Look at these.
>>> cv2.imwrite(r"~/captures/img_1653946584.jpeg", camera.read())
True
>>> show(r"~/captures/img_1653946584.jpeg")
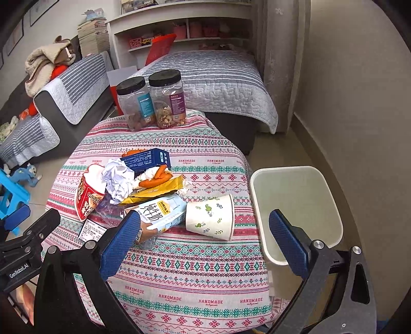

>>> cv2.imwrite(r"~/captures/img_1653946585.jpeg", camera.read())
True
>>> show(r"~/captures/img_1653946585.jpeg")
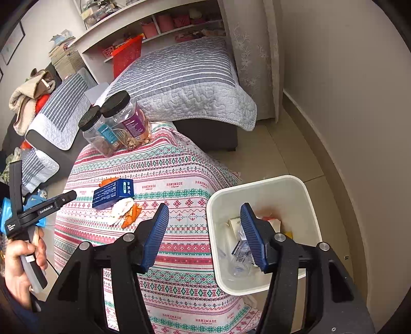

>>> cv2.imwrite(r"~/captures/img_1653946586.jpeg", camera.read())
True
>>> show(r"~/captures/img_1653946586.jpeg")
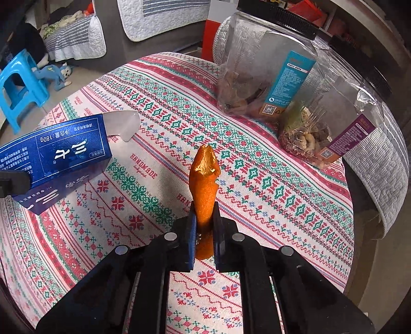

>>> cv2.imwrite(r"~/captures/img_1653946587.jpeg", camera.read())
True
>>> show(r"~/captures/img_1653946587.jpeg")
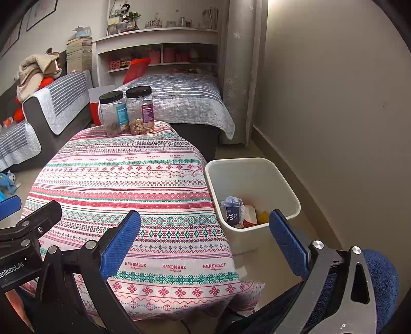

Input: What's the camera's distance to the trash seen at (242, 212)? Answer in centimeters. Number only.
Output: 48.6
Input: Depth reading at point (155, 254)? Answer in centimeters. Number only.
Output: 24.6
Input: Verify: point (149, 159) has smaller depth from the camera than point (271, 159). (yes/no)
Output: yes
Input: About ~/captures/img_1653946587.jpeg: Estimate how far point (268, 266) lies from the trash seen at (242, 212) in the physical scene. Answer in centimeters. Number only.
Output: 23.7
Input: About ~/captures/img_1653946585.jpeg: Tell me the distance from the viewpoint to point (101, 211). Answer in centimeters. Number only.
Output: 37.1
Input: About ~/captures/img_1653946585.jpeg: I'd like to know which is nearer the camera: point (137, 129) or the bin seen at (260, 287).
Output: bin seen at (260, 287)
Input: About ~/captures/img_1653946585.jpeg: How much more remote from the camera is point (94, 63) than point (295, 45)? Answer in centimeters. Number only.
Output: 26.8
